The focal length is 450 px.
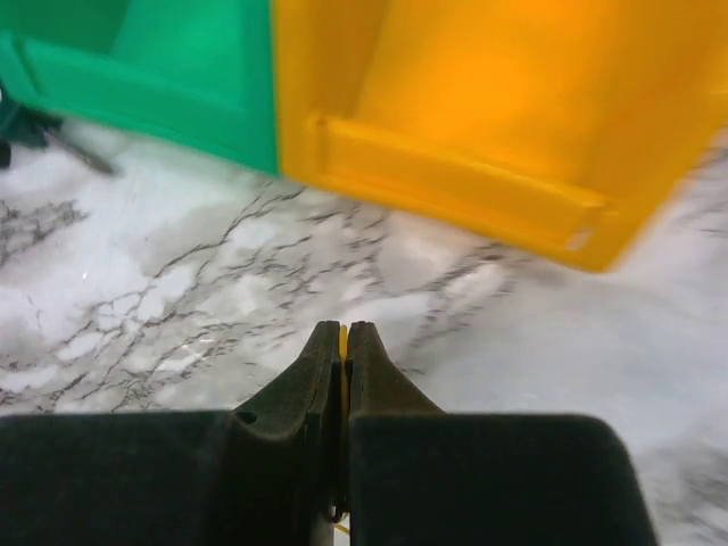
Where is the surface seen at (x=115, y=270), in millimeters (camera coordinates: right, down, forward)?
(-115, -2, 203)

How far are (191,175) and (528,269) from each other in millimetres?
152

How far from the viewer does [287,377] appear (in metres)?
0.10

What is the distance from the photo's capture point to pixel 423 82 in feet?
0.61

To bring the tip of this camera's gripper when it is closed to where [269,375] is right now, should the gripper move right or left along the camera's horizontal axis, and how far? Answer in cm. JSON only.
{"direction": "left", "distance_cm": 3.6}

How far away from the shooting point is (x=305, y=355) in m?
0.11

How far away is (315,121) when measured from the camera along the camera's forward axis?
143 millimetres

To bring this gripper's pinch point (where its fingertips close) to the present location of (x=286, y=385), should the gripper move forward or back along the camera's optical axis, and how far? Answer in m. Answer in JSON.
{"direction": "back", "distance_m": 0.057}

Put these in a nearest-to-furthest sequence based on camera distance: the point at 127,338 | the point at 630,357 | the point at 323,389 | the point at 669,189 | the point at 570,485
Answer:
the point at 570,485, the point at 323,389, the point at 669,189, the point at 630,357, the point at 127,338

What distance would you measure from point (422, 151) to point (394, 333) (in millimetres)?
77

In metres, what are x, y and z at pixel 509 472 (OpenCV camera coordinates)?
(0.010, 0.014, 0.031)

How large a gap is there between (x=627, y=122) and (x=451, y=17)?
0.09 meters

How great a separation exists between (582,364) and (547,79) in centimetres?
11.6

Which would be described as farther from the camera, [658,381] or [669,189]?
[658,381]

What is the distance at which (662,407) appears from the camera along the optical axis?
0.17 meters

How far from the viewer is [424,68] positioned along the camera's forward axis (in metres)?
0.19

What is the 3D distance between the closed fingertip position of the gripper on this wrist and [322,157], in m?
0.06

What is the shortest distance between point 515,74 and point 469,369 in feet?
0.40

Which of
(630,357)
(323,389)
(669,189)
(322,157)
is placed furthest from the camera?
(630,357)

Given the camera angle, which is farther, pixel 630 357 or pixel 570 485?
pixel 630 357

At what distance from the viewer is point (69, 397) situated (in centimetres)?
20.1

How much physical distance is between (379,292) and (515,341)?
0.06 meters

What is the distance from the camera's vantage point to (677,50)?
0.12m

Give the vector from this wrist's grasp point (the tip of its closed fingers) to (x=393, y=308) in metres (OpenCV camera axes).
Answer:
(0.017, -0.006, 0.036)

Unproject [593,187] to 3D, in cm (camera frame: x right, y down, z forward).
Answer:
(8.1, -3.2, 15.9)

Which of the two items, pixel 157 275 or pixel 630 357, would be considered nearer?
pixel 630 357

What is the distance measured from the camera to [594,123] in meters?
0.17
